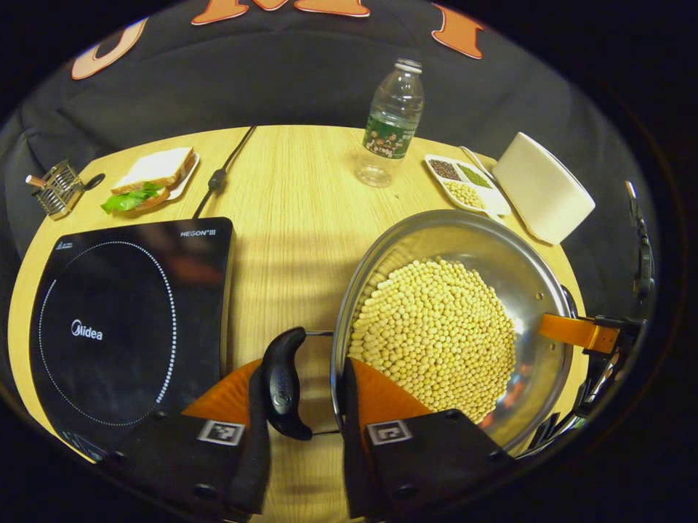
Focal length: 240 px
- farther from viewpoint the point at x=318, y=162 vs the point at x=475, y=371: The point at x=318, y=162.
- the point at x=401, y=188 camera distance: 31.7 cm.
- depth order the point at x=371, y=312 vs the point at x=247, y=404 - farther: The point at x=371, y=312.
